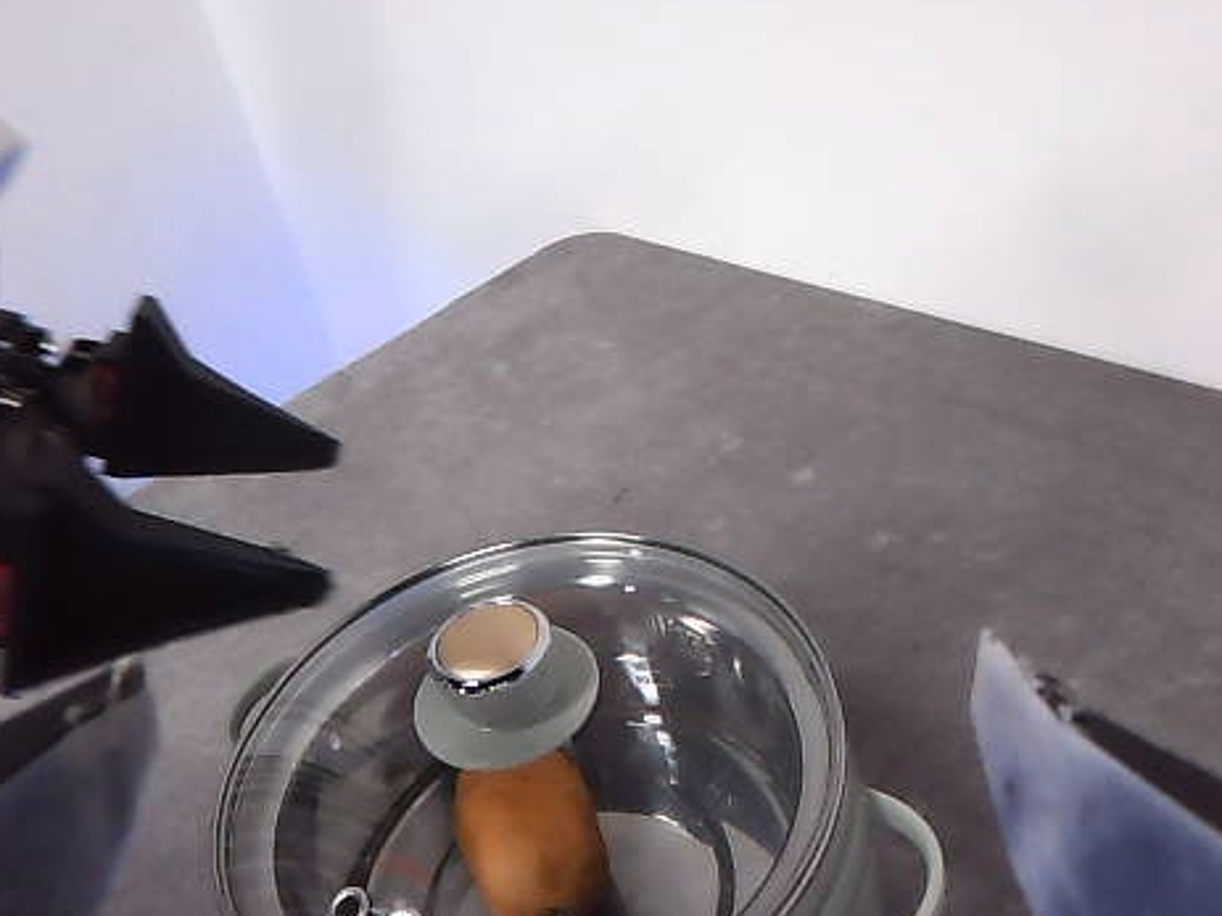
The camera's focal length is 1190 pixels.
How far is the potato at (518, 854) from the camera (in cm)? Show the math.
Physical span ≈ 5.2 cm
Edges: (468, 866), (599, 837)
Span in the image = √((599 - 468)² + (866 - 837)²) = 134 px
Distance = focal length · physical span / span in the image = 1190 · 5.2 / 134 = 46.2 cm
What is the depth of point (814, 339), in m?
0.89
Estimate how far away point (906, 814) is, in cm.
40.9
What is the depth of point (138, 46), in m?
1.38
